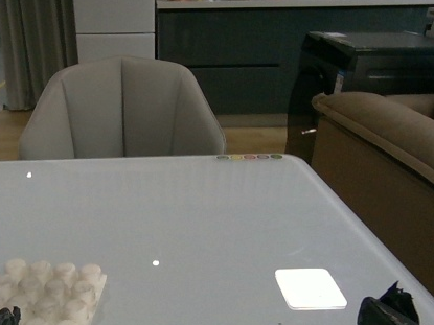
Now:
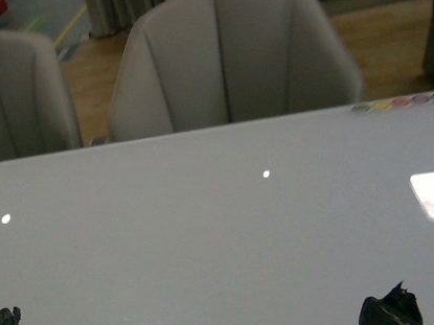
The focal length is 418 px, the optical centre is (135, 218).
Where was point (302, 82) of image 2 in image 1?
[183, 141]
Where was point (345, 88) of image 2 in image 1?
[214, 148]
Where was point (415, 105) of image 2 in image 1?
[259, 159]
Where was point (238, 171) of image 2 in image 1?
[127, 187]
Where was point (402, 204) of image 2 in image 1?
[244, 213]
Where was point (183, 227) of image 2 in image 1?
[77, 217]
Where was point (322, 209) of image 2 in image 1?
[188, 213]
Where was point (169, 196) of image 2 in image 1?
[68, 198]
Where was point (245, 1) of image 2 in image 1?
[144, 73]
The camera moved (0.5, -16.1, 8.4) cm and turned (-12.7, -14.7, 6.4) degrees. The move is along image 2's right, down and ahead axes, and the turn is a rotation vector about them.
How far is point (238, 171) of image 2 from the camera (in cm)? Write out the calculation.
Match in image 1: (127, 187)
Lens distortion: small
With the camera's turn undone = (127, 187) rotated by (12.7, 14.7, -6.4) degrees = (229, 83)
Disparity in y = 83 - 171 = -88 px
Pixels from centre = 83 - 218 = -135 px
Depth = (focal length * move down - pixels from centre * move ahead) / disparity = (418 * (-16.1) - (-135) * 8.4) / (-88) = (-6729.8 - (-1134)) / (-88) = -5595.8 / (-88) = 63.6 cm
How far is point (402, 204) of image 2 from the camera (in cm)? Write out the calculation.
Match in image 1: (244, 213)
Lens distortion: small
With the camera's turn undone = (244, 213) rotated by (12.7, 14.7, -6.4) degrees = (369, 91)
Disparity in y = 91 - 204 = -113 px
Pixels from centre = 91 - 218 = -127 px
Depth = (focal length * move down - pixels from centre * move ahead) / disparity = (418 * (-16.1) - (-127) * 8.4) / (-113) = (-6729.8 - (-1066.8)) / (-113) = -5663 / (-113) = 50.1 cm
